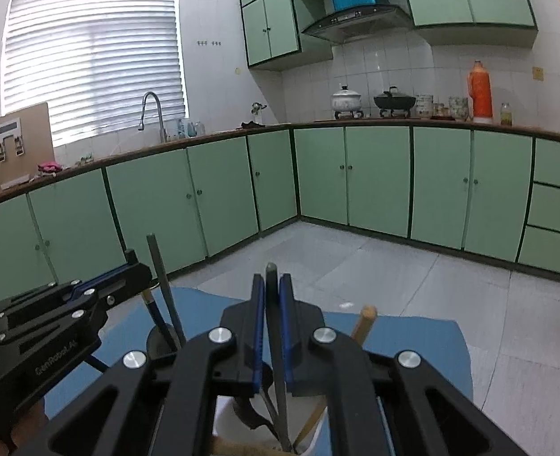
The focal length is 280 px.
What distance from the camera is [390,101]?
1.543m

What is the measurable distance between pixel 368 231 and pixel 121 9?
8.247ft

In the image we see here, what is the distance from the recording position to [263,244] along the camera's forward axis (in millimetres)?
1937

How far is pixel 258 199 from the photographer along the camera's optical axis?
6.323 feet

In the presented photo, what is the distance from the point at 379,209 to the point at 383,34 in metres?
1.391

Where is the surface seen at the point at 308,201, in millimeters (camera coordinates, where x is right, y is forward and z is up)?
(224, 2155, 211)

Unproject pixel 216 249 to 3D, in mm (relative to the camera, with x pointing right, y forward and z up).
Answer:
(-404, 1728, -142)

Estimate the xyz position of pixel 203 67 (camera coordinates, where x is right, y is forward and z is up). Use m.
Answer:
(-0.626, 1.922, 1.317)

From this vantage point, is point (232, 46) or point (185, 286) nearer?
point (185, 286)

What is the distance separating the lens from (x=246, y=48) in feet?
7.012

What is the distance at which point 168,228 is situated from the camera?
1.474 m

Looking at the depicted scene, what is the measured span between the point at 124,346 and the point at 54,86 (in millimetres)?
1850

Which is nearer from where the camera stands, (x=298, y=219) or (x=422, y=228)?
(x=422, y=228)

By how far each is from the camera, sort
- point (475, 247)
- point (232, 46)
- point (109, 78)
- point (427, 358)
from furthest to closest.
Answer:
point (232, 46) → point (109, 78) → point (475, 247) → point (427, 358)

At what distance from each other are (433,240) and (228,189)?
1326 millimetres

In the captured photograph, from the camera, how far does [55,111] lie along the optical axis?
123.2 centimetres

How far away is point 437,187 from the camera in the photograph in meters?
1.369

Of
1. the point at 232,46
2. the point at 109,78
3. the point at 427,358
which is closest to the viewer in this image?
the point at 427,358

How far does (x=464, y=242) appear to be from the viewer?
1.342 m

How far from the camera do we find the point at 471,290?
1.112m

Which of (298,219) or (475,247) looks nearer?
(475,247)

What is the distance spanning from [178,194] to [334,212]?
1.115m

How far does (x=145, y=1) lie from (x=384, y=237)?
8.457 feet
